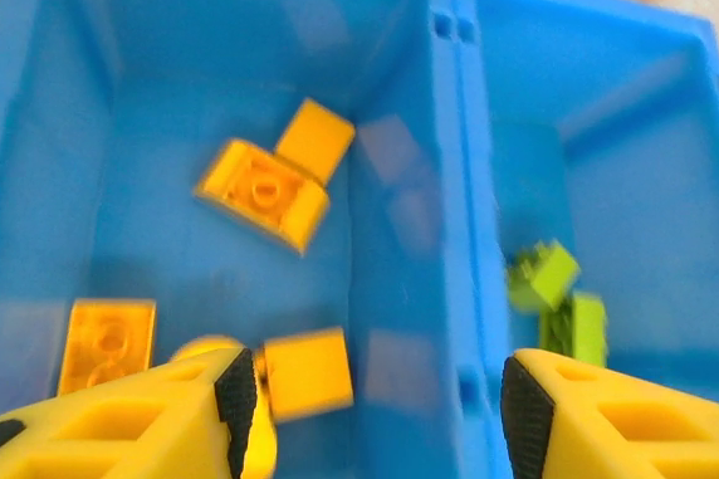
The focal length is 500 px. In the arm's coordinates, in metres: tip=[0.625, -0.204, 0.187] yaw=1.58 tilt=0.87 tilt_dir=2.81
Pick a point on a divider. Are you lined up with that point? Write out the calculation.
Divider: pixel (444, 175)
Going straight down, the gripper lands at: (262, 370)
Gap right in the picture: about 0.045 m
Gap up in the picture: about 0.065 m
Picture right, in the arm's axes = (cos(yaw), sin(yaw)) = (cos(1.58), sin(1.58)) = (-0.009, 1.000)
Picture up, in the arm's axes = (-sin(yaw), cos(yaw)) = (-1.000, -0.009)
Move = gap right * picture right + gap up * picture up = 0.045 * (-0.009, 1.000) + 0.065 * (-1.000, -0.009) = (-0.065, 0.044) m
Goal = tip + move = (0.625, -0.204) + (-0.065, 0.044) = (0.560, -0.160) m
Length of the move = sqrt((-0.065)^2 + 0.044^2) = 0.078 m
Lined up (within 0.02 m)? 0.078 >= 0.02, so no
